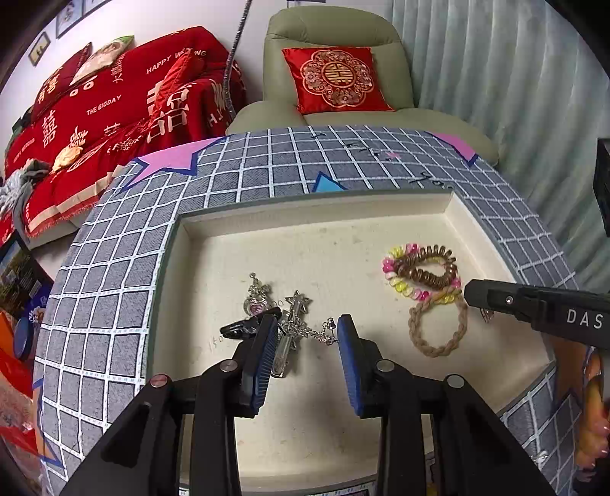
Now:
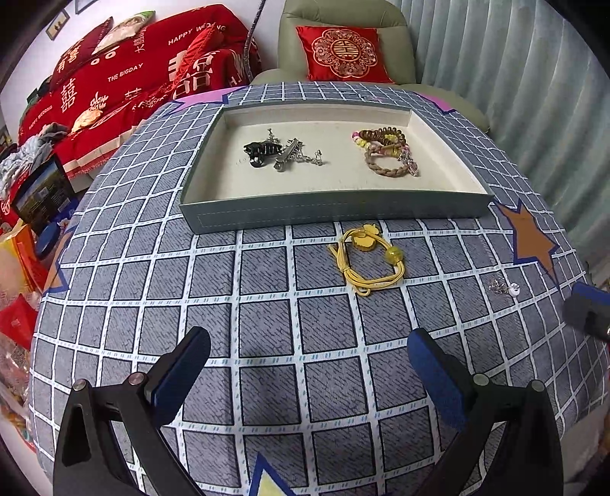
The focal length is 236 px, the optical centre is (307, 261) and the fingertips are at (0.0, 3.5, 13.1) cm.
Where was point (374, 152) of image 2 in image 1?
[417, 306]
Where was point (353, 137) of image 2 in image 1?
[386, 273]
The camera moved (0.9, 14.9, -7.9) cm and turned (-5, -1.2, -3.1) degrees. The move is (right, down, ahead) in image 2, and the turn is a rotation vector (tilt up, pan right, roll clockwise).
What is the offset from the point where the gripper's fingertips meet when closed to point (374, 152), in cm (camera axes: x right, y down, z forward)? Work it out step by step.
In image 1: (417, 306)
Lens distortion: too large to triangulate
Estimated depth ≈ 24.2 cm
Right of the camera ≈ 7.6 cm
Down from the camera ≈ -12.4 cm
Offset = (right, down, depth) − fingertips = (7.6, -12.4, 24.2) − (0.0, 3.5, 13.1) = (7.6, -15.9, 11.1) cm
Between the fingers? no
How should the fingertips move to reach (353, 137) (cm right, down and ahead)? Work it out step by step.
In image 1: (386, 273)
Lens distortion: too large to triangulate
Estimated depth ≈ 26.0 cm
Right of the camera ≈ 5.7 cm
Down from the camera ≈ -15.3 cm
Offset = (right, down, depth) − fingertips = (5.7, -15.3, 26.0) − (0.0, 3.5, 13.1) = (5.7, -18.8, 12.9) cm
Between the fingers? no
